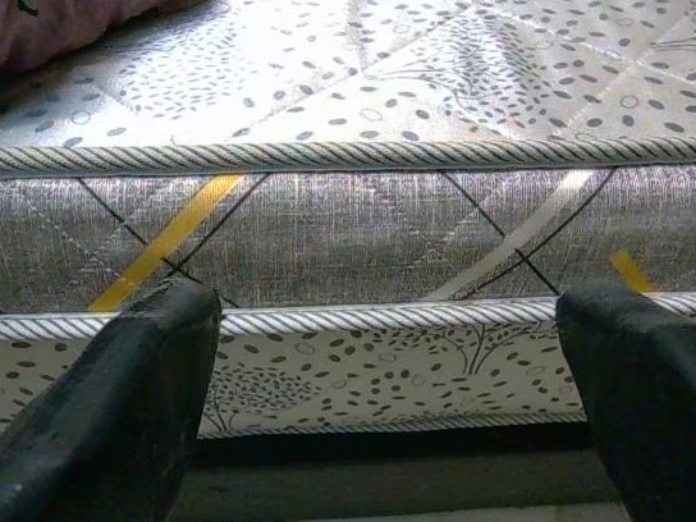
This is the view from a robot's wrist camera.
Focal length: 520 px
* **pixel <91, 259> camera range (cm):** 21.6
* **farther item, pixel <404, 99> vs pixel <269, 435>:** pixel <269, 435>
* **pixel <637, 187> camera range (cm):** 22.3
